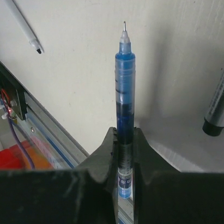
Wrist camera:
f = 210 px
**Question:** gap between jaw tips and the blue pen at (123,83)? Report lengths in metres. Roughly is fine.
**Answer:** 0.06 m.

